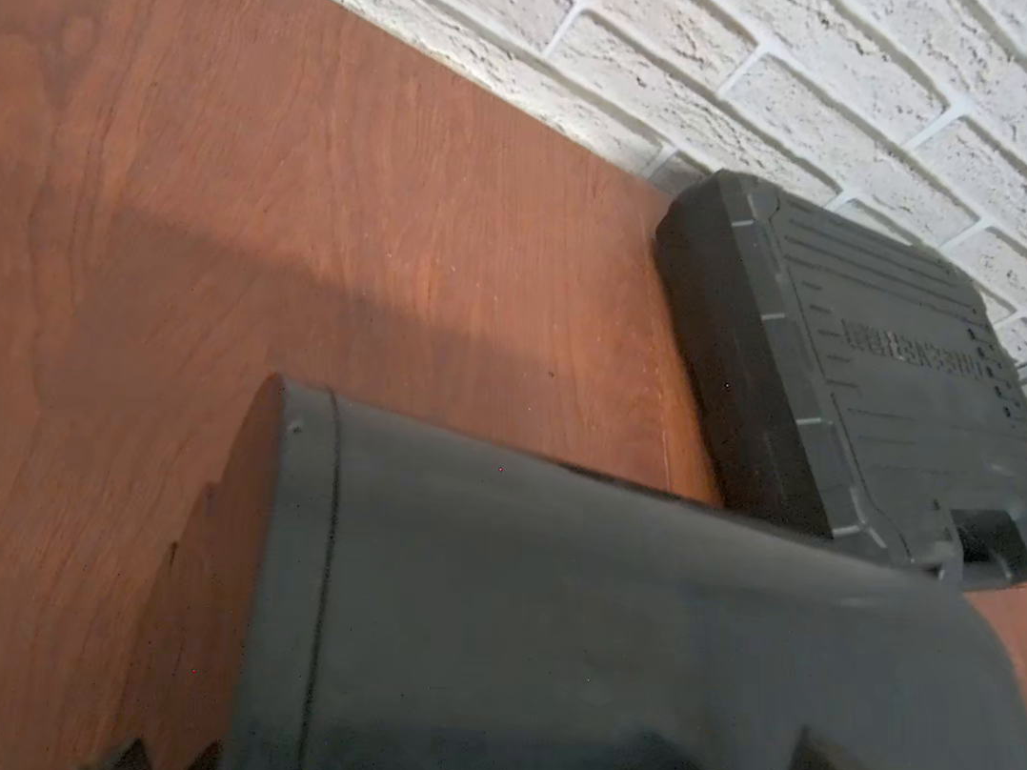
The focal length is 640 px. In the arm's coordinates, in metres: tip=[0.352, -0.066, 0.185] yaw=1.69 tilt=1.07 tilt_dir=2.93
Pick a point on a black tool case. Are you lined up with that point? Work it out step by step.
Black tool case: at (875, 436)
Spot straight below the gripper: (478, 753)
Gap right in the picture: about 0.338 m
Gap up in the picture: about 0.167 m
Picture right, in the arm's axes = (cos(yaw), sin(yaw)) = (cos(1.69), sin(1.69)) = (-0.119, 0.993)
Picture up, in the arm's axes = (-sin(yaw), cos(yaw)) = (-0.993, -0.119)
Move = gap right * picture right + gap up * picture up = 0.338 * (-0.119, 0.993) + 0.167 * (-0.993, -0.119) = (-0.206, 0.316) m
New position = tip + move = (0.352, -0.066) + (-0.206, 0.316) = (0.146, 0.250) m
Distance to move = sqrt((-0.206)^2 + 0.316^2) = 0.377 m
Lined up (within 0.02 m)? 0.377 >= 0.02, so no
